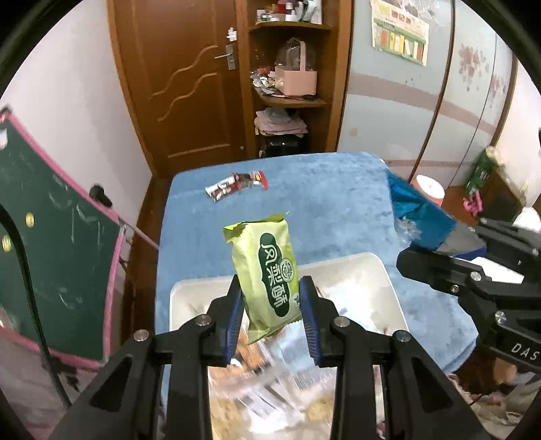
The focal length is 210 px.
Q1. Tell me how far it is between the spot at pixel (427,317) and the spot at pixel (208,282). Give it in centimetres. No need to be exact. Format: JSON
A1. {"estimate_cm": 41}

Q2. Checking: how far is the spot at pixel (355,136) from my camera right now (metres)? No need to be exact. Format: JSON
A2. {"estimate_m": 0.99}

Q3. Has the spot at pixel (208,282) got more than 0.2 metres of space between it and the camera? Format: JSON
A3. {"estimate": true}

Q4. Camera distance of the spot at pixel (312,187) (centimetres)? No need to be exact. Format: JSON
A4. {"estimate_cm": 52}

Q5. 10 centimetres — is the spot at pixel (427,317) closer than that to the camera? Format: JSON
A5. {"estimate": false}

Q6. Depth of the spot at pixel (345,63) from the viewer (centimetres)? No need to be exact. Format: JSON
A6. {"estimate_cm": 64}

